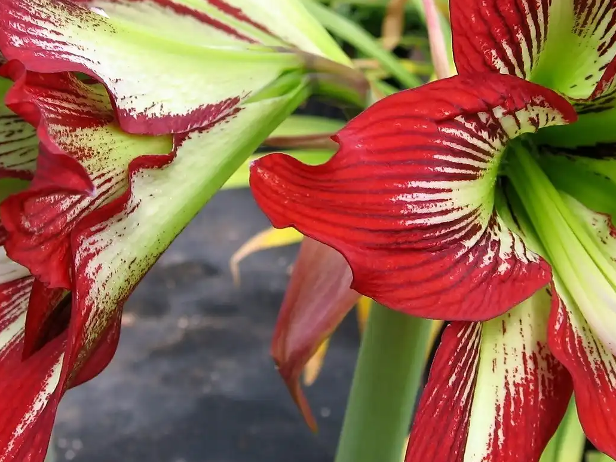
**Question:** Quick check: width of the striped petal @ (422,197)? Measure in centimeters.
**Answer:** 6.2 centimeters, roughly.

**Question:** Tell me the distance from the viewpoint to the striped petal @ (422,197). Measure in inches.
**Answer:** Roughly 8.9 inches from the viewpoint.

